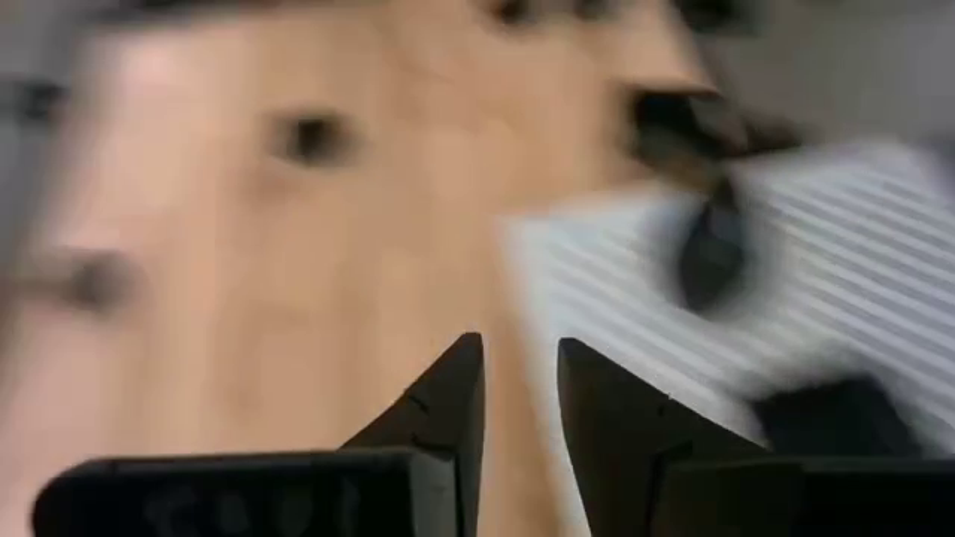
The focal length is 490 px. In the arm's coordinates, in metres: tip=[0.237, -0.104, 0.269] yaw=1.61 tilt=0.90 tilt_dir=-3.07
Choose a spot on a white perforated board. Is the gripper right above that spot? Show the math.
White perforated board: at (846, 308)
Going straight down, the gripper lands at: (512, 500)
Error right in the picture ≈ 0.156 m
Error up in the picture ≈ 0.062 m
Picture right, in the arm's axes = (cos(yaw), sin(yaw)) = (cos(1.61), sin(1.61)) = (-0.039, 0.999)
Picture up, in the arm's axes = (-sin(yaw), cos(yaw)) = (-0.999, -0.039)
Move = error right × picture right + error up × picture up = 0.156 × (-0.039, 0.999) + 0.062 × (-0.999, -0.039) = (-0.068, 0.153) m
Goal = tip + move = (0.237, -0.104) + (-0.068, 0.153) = (0.169, 0.049) m
Length of the move = √((-0.068)² + 0.153²) = 0.167 m
Lined up (within 0.02 m)? 0.167 ≥ 0.02, so no
